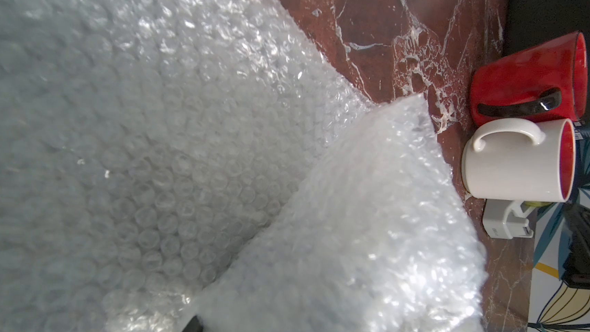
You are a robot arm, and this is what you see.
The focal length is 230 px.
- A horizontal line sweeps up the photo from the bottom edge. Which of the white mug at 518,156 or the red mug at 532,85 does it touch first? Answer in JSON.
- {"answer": "the white mug"}
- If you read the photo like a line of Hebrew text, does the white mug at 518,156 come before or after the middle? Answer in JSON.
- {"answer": "before"}
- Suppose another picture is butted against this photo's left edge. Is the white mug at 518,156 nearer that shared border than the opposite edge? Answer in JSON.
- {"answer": "no"}
